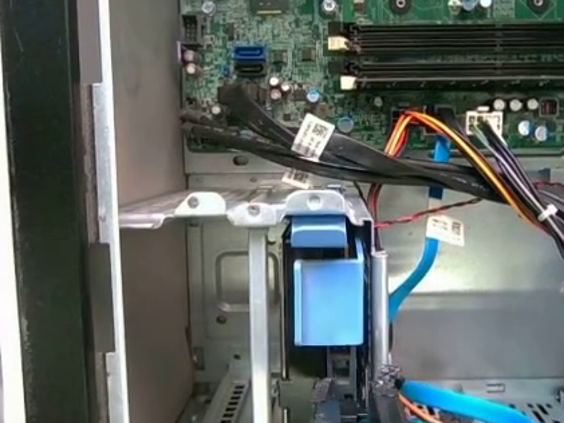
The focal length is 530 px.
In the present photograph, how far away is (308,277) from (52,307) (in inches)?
2.80

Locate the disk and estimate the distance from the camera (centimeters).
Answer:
(327, 296), 16.0 centimeters

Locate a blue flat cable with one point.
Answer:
(465, 410)

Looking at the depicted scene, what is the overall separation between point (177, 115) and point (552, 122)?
8.01 inches

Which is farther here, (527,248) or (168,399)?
(527,248)

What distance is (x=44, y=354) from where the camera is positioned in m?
0.15

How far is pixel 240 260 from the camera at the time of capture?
31.9cm

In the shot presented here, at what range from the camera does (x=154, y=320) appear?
254 millimetres

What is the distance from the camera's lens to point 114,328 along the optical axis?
6.14 inches

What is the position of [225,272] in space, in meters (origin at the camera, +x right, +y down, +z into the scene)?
(-0.033, 0.036, 0.320)

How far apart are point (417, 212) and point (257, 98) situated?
11.2 cm

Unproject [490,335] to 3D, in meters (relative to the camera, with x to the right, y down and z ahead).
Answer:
(0.127, 0.075, 0.315)

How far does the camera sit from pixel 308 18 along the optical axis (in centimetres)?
28.5

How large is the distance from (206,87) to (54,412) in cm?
18.8

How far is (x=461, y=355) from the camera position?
1.044 ft

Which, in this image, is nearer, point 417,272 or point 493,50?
point 417,272

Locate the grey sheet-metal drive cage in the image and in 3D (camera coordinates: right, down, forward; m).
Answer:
(232,209), at (-0.014, -0.001, 0.158)

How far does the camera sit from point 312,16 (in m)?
0.28

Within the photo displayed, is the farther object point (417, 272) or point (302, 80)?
point (302, 80)

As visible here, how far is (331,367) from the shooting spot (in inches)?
6.60
